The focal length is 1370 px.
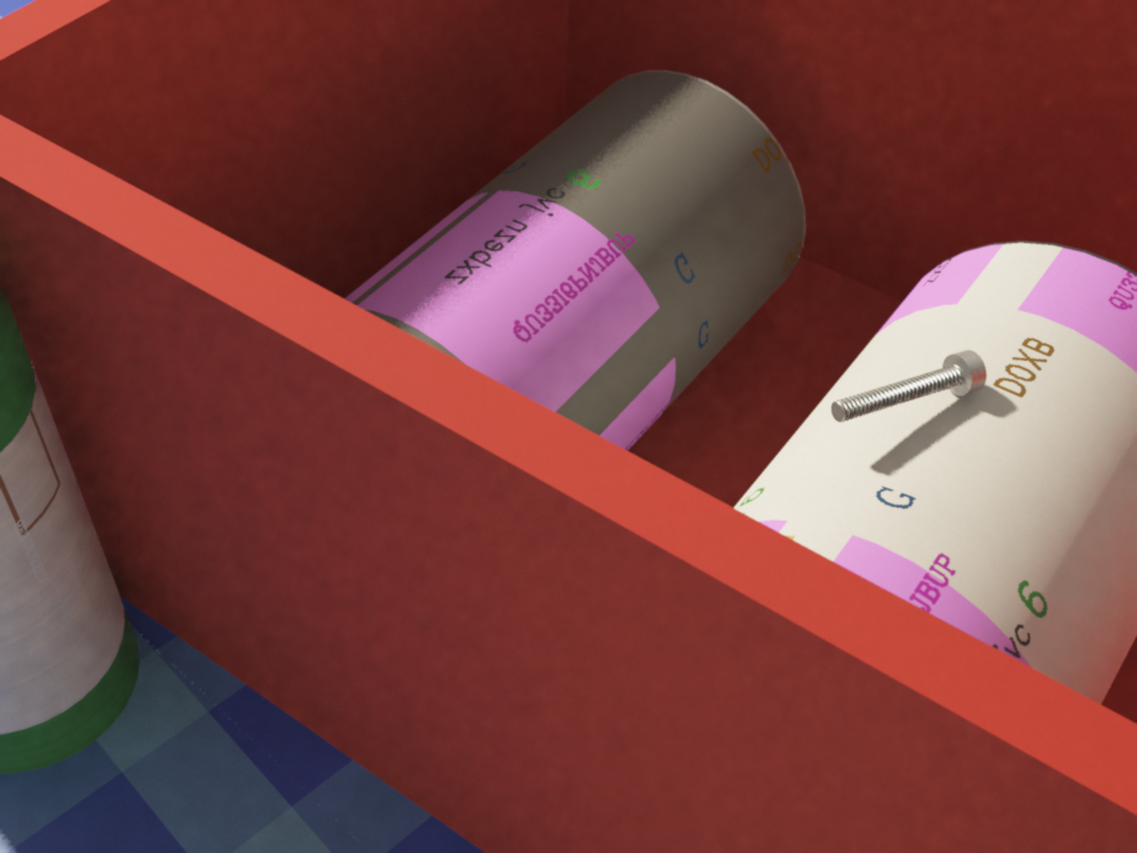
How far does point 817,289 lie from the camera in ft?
1.227

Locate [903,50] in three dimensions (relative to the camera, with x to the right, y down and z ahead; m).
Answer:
(0.079, -0.089, 0.325)

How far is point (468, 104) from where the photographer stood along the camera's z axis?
1.178 feet

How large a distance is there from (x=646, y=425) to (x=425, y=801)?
0.093m

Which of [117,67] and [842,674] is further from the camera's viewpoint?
[117,67]

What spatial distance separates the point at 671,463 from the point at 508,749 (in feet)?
0.380

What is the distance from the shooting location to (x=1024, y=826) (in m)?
0.156

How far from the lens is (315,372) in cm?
19.0

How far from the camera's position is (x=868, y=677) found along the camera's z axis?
15.7cm

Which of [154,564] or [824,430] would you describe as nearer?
[824,430]

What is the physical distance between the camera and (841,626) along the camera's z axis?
158 millimetres

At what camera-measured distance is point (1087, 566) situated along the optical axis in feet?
0.757

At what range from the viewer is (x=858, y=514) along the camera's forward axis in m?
0.227

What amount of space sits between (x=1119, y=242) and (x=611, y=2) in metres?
0.145

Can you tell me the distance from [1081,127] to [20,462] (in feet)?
0.767

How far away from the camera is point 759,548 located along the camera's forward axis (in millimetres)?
166

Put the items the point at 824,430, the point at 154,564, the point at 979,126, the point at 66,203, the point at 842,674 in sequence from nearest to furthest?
the point at 842,674, the point at 66,203, the point at 824,430, the point at 154,564, the point at 979,126

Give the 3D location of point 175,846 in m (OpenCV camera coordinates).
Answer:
(-0.076, 0.081, 0.265)

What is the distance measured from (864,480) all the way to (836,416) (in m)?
0.012

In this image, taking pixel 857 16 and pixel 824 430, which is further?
pixel 857 16

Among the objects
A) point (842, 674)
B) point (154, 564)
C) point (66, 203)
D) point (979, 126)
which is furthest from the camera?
point (979, 126)

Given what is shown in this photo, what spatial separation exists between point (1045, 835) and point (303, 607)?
13.6 centimetres

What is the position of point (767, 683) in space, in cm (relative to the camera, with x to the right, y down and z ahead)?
(2.5, 3.2, 17.0)
